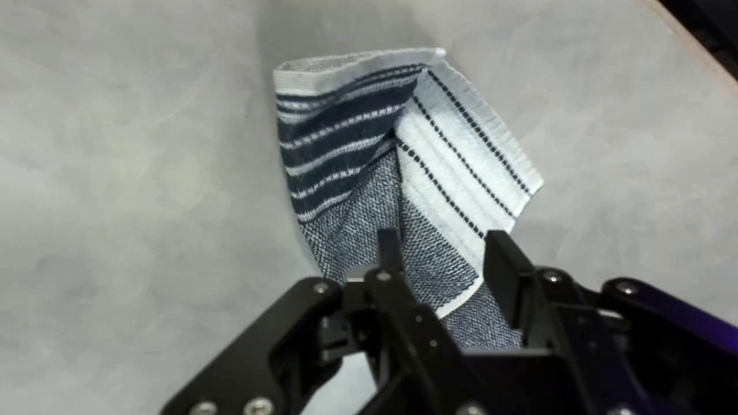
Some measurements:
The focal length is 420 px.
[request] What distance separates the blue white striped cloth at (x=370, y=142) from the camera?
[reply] 31.5cm.
